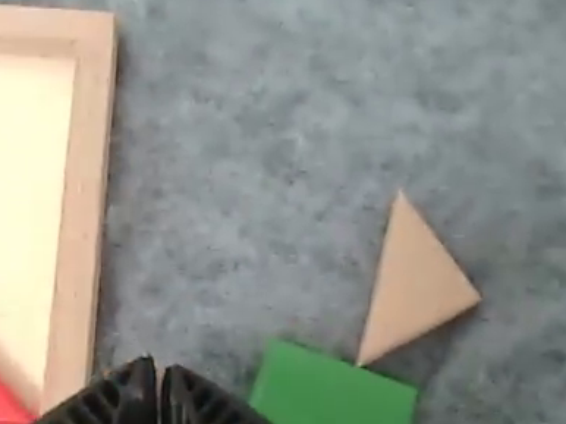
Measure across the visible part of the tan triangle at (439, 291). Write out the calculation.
Physical size ≈ 2.5 cm
Edges: (376, 277), (480, 301)
Apparent size = √((480 − 376)² + (301 − 277)²) = 107 px
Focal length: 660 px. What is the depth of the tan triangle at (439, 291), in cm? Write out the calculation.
Distance = focal length × physical size / apparent size = 660 × 2.5 / 107 = 15.4 cm
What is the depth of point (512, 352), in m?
0.16
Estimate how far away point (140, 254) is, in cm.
17.0
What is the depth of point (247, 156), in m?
0.18
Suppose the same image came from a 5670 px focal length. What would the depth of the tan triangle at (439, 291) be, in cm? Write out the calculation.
Distance = focal length × physical size / apparent size = 5670 × 2.5 / 107 = 132.5 cm
